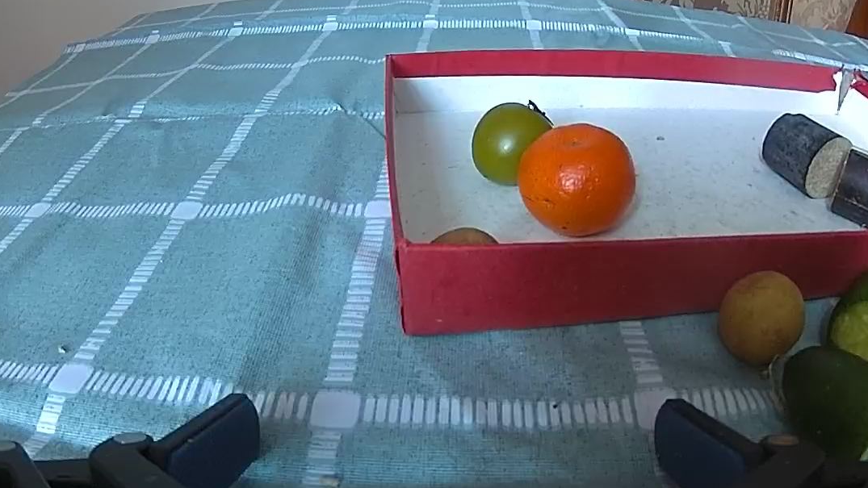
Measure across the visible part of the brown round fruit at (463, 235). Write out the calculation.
True size ~ 1.6 cm
Endpoints: (438, 235), (491, 235)
Apparent size = 491 - 438 = 53 px
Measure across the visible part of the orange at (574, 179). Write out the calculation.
True size ~ 4.3 cm
Endpoints: (517, 179), (635, 179)
Apparent size = 635 - 517 = 118 px
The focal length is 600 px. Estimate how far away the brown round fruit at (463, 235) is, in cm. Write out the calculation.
Distance from the camera = focal length * true size / apparent size = 600 * 1.6 / 53 = 18.1 cm
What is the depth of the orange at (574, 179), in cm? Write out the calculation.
Distance from the camera = focal length * true size / apparent size = 600 * 4.3 / 118 = 21.9 cm
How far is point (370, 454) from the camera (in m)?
0.147
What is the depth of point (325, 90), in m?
0.357
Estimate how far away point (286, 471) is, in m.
0.141
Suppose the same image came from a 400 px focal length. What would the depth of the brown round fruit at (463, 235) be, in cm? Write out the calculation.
Distance from the camera = focal length * true size / apparent size = 400 * 1.6 / 53 = 12.1 cm
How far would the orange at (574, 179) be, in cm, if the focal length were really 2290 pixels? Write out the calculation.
Distance from the camera = focal length * true size / apparent size = 2290 * 4.3 / 118 = 83.4 cm
